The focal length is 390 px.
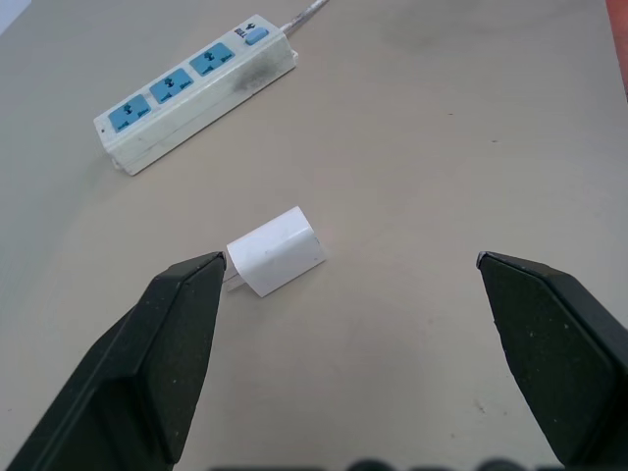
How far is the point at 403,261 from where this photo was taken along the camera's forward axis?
203 mm

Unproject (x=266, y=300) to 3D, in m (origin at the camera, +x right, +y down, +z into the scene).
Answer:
(-0.026, 0.035, 0.211)

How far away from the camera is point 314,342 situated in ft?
0.631

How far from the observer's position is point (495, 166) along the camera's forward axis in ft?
0.718

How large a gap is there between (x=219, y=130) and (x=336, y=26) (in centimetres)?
13.4

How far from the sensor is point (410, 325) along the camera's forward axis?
0.184 metres

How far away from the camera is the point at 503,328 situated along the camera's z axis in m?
0.091

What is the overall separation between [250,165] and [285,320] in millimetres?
115

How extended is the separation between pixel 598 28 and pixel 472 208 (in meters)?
0.163

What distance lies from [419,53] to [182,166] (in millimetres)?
192

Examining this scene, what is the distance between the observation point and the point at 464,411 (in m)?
0.149

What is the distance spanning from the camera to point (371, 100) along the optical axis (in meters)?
0.268

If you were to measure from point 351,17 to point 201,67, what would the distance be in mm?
133

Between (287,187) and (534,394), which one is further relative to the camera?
(287,187)

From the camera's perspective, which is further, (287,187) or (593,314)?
(287,187)

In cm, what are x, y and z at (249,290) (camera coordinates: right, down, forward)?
(-3.6, 3.0, 21.6)

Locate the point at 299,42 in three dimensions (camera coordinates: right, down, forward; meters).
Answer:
(-0.012, -0.163, 0.323)

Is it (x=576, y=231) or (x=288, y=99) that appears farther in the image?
(x=288, y=99)

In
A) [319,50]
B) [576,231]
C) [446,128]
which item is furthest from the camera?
[319,50]

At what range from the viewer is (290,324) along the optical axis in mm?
201

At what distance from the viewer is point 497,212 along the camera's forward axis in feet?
0.673

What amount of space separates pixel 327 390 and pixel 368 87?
0.205 meters

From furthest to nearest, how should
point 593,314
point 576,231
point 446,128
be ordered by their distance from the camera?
point 446,128, point 576,231, point 593,314
